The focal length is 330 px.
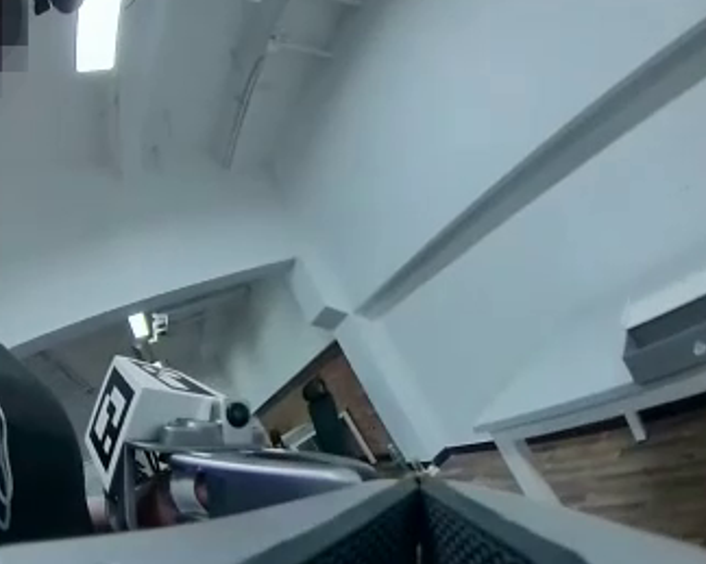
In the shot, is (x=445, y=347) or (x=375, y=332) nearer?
(x=445, y=347)

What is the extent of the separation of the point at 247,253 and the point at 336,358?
139.4 cm

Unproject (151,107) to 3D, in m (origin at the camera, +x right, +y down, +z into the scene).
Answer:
(-1.448, -1.223, 2.112)

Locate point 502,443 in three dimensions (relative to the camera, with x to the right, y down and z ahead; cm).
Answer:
(34.5, 38.5, 66.8)

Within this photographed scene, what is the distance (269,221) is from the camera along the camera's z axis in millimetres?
2786

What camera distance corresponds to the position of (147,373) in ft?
0.674

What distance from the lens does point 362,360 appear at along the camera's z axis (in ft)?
8.683

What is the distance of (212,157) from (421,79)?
6.362 ft

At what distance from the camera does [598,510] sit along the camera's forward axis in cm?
91.1

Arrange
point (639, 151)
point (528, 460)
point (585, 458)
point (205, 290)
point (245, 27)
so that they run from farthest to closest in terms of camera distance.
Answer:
1. point (205, 290)
2. point (245, 27)
3. point (585, 458)
4. point (639, 151)
5. point (528, 460)

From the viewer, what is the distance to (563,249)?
137.9 cm

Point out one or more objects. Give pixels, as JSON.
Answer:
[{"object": "box", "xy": [691, 321]}]

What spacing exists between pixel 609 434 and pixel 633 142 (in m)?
1.480

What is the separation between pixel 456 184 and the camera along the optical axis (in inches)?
64.17

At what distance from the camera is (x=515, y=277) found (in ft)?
5.337

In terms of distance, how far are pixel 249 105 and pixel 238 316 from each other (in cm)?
341.7

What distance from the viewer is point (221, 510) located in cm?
14.1

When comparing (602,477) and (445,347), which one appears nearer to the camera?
(602,477)
